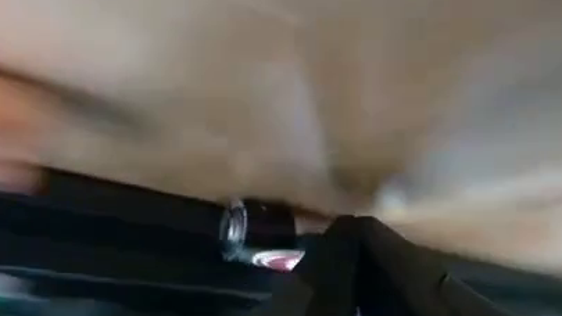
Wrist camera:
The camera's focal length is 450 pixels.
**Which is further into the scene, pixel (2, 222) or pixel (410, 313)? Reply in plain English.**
Seen from the camera, of pixel (2, 222) and pixel (410, 313) the further one is pixel (2, 222).

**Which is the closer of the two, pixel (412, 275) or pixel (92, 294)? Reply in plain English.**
For pixel (412, 275) versus pixel (92, 294), closer to the camera is pixel (412, 275).

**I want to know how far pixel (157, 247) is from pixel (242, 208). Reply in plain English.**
The estimated distance from pixel (242, 208) to pixel (157, 247) is 2.1 cm.

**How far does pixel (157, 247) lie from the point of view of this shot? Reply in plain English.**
Pixel (157, 247) sits 10.6 cm from the camera.

